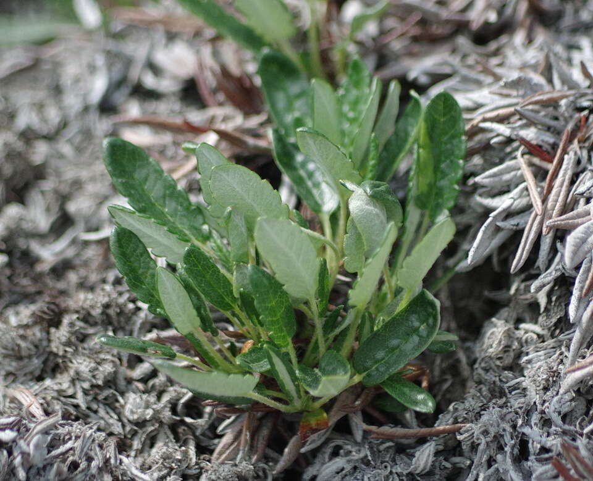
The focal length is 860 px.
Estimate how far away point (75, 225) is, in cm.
20.0
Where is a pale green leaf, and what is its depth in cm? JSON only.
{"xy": [372, 271], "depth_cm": 13.9}
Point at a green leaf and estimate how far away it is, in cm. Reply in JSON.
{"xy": [439, 156], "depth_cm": 16.5}
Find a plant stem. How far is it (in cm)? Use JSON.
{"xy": [318, 327], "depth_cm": 15.0}
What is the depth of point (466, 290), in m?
0.179
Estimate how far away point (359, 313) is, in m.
0.152
